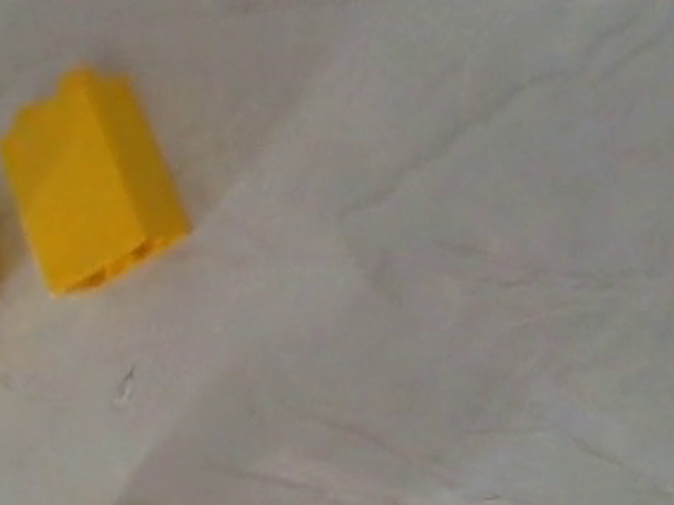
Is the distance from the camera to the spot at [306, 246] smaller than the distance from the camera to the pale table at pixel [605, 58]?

Nope

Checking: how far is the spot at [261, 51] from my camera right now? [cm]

About 19.3 centimeters

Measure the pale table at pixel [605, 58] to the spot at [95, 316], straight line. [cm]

About 12.7 centimeters

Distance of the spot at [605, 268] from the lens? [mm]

About 164 millimeters

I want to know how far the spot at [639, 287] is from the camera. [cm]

About 16.2 centimeters

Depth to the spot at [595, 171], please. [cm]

About 16.3 centimeters

